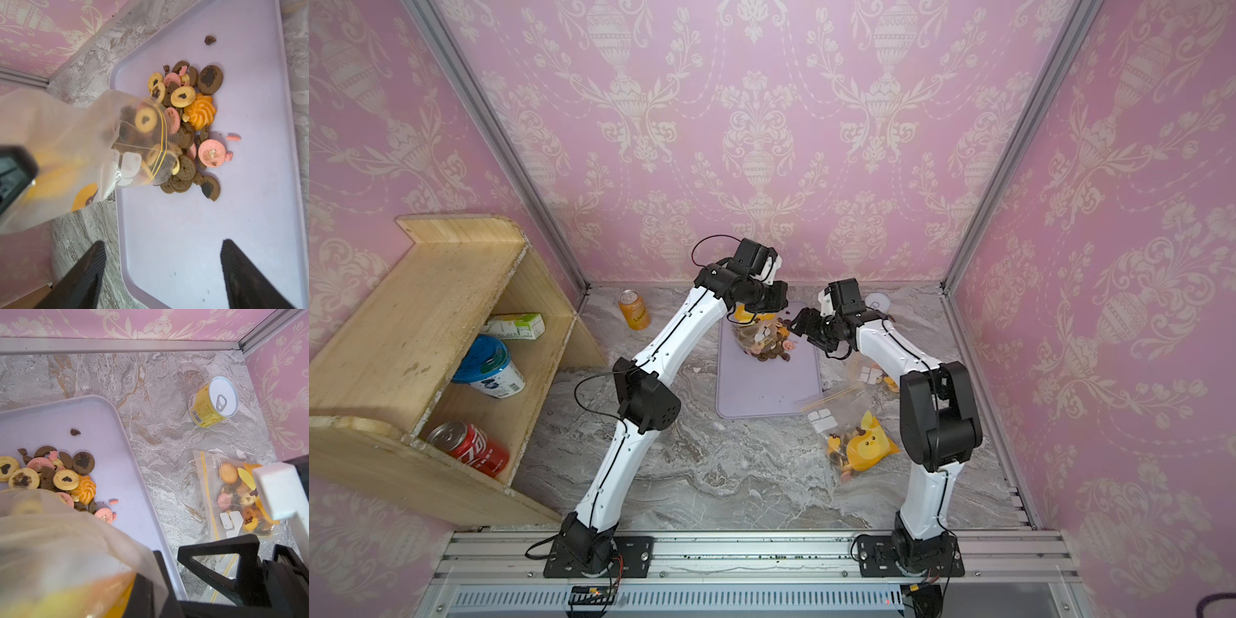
* **the lilac tray at x=234, y=228 distance along gripper axis:** 7.4 centimetres
* **the lilac tray at x=234, y=228 offset left or right:** 8.0 centimetres to the right
